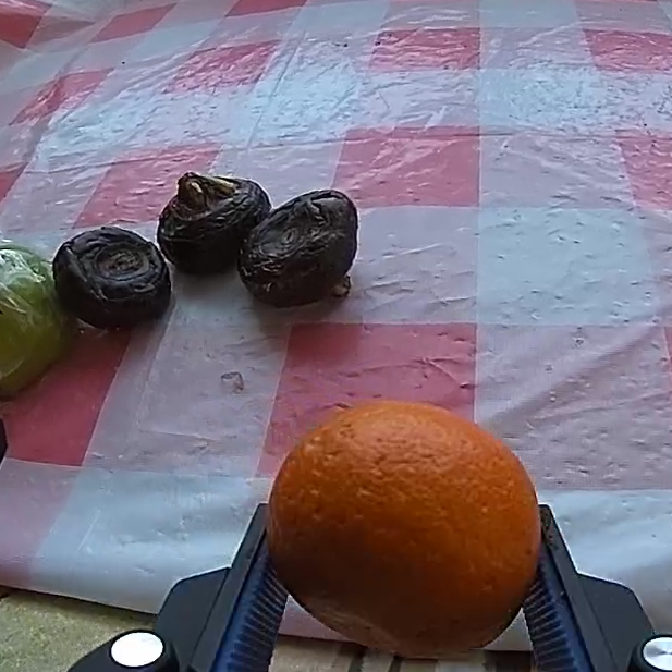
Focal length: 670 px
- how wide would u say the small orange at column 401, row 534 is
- 41 millimeters
